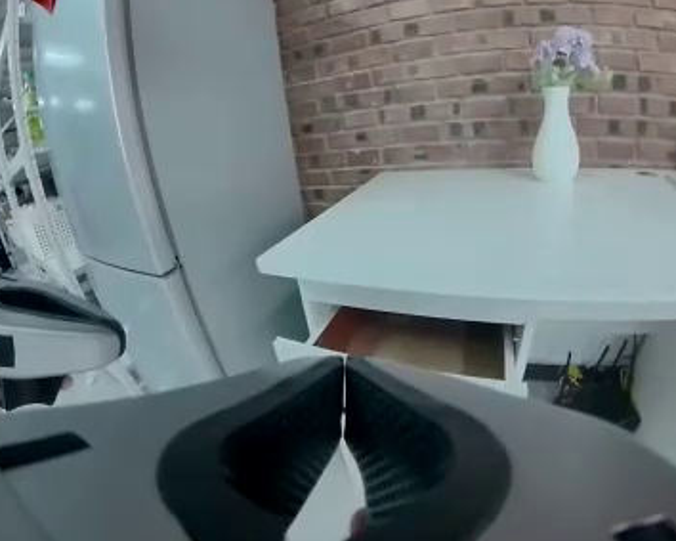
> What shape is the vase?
It has a rounded body that narrows into a slender neck.
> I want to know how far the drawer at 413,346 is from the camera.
About 42.4 cm.
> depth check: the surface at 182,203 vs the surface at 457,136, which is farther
The surface at 457,136, I'd say.
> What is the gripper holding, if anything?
Nothing visible
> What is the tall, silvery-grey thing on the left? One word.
Refrigerator
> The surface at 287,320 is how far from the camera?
Estimated at 92.1 cm.
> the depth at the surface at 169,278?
Close to 52.2 cm.
